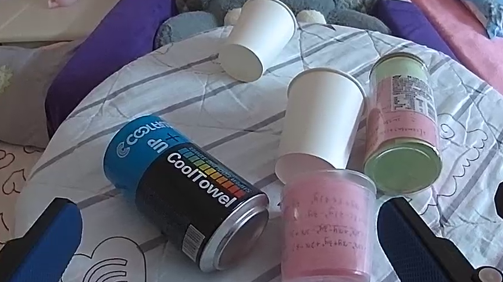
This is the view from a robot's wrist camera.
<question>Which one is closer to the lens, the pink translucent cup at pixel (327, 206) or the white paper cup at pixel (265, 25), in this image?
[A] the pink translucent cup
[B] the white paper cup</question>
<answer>A</answer>
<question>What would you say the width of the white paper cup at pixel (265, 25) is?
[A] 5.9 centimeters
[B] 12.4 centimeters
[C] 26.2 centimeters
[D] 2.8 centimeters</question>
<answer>A</answer>
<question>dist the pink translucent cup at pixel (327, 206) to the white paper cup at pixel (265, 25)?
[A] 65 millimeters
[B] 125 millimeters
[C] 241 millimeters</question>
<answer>C</answer>
